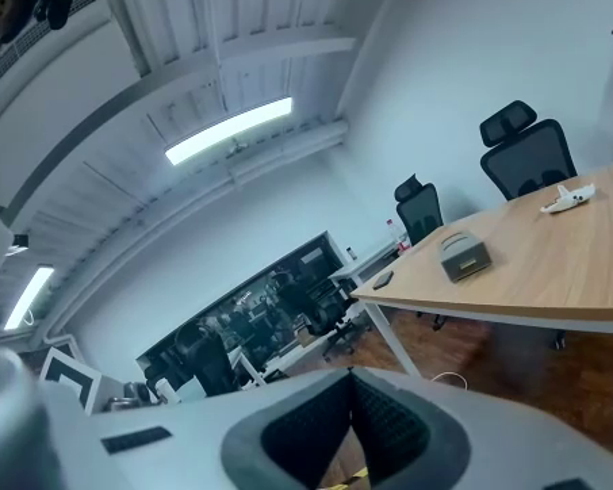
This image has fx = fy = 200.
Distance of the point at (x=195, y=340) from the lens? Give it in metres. about 1.103 metres
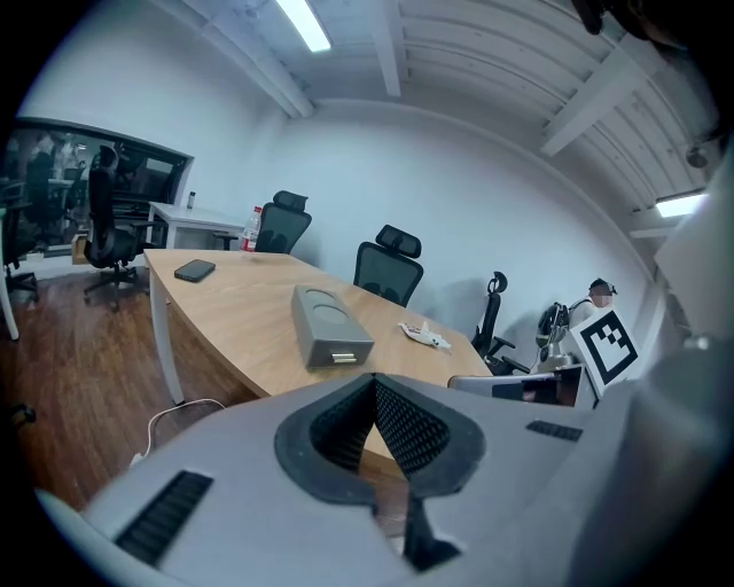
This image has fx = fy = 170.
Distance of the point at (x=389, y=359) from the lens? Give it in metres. about 0.410 metres
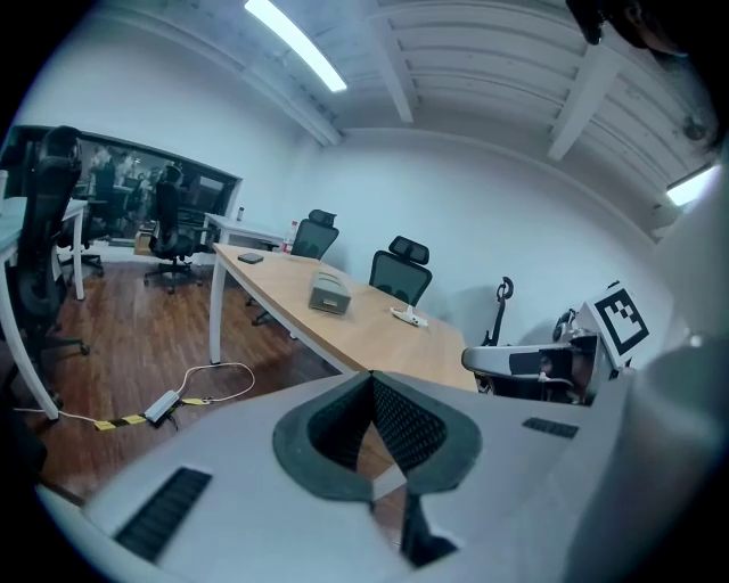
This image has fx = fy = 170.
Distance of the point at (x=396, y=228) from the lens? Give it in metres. about 1.910 metres
